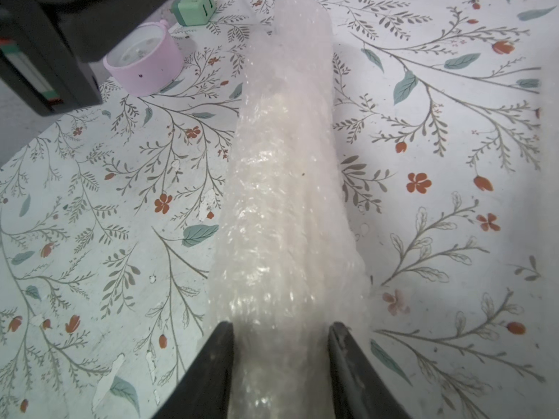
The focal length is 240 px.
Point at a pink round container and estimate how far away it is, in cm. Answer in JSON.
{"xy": [143, 62], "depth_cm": 26.7}
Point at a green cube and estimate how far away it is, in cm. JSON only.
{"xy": [194, 6], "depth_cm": 32.2}
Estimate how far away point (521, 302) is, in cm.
13.1
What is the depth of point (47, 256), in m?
0.218
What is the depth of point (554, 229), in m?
0.143
